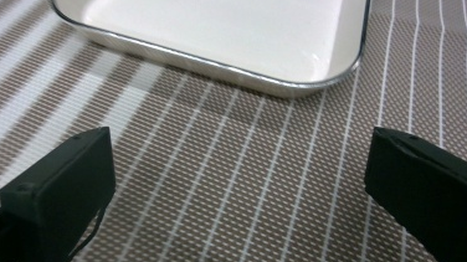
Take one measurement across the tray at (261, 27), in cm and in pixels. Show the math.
Actual size ≈ 12.9 cm
Opposite edges: (82, 32), (364, 32)
Apparent size = 364 - 82 = 282 px
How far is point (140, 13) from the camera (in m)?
0.149
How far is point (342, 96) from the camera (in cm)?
12.5
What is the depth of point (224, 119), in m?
0.118
